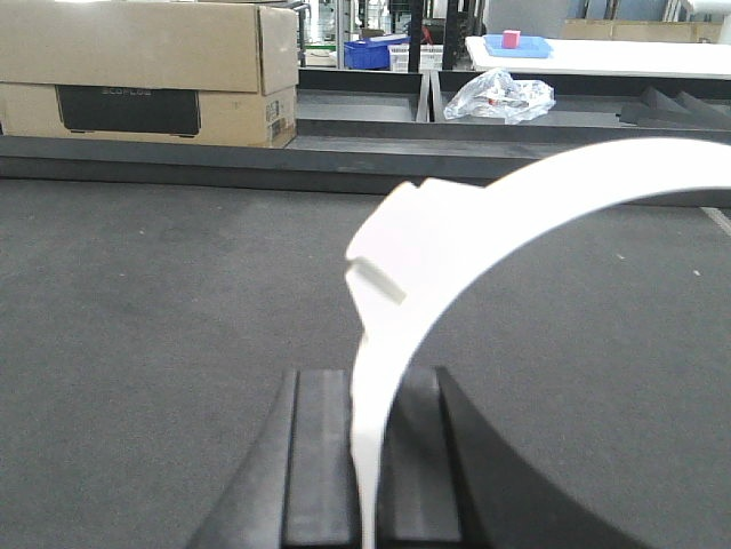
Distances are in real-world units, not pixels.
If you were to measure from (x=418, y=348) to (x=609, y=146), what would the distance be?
1.776ft

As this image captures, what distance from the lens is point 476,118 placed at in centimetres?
164.1

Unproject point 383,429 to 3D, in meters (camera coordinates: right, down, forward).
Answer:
(0.003, 0.027, 0.087)

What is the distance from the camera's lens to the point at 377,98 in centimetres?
185.2

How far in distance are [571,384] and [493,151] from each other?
659 mm

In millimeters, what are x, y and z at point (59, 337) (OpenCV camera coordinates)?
(-344, 92, 640)

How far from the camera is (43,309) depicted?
0.685 meters

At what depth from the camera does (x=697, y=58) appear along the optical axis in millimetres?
2159

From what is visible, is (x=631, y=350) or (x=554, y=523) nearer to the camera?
(x=554, y=523)

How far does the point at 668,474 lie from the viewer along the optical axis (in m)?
0.494

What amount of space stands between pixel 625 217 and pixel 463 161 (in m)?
0.276

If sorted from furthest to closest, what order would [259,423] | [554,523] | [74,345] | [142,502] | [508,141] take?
[508,141] > [74,345] > [259,423] > [142,502] > [554,523]

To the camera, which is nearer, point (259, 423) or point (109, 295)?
point (259, 423)

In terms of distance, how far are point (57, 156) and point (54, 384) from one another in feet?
1.786

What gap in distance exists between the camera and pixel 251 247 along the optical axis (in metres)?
0.823

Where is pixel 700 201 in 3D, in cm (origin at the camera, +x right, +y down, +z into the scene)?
(55.7, -9.0, 94.4)

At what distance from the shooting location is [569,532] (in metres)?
0.067

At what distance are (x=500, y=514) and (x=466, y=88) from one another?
1734 millimetres

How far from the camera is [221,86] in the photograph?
930mm

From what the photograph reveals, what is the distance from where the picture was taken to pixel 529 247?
826 millimetres

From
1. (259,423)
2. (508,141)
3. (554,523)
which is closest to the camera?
(554,523)

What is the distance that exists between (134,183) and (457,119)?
0.933 meters

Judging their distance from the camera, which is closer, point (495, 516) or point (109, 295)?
point (495, 516)
